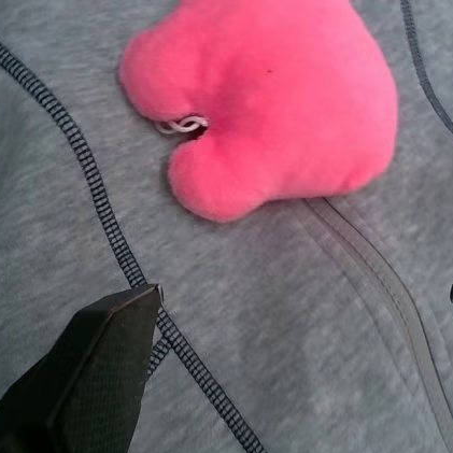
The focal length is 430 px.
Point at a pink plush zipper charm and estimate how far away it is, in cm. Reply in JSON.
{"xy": [287, 81], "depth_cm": 13.7}
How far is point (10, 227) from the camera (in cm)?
12.9
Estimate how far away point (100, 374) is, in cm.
6.8
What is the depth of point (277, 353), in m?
0.148
